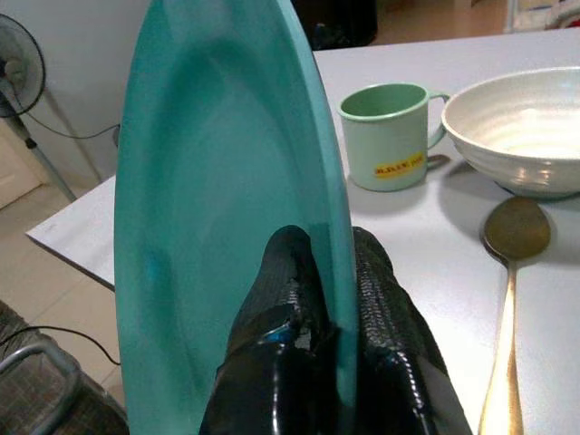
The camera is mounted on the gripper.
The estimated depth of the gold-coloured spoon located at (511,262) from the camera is 27.3 centimeters.
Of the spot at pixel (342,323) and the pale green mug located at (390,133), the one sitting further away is the pale green mug located at (390,133).
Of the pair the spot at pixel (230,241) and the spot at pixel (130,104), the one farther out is the spot at pixel (130,104).
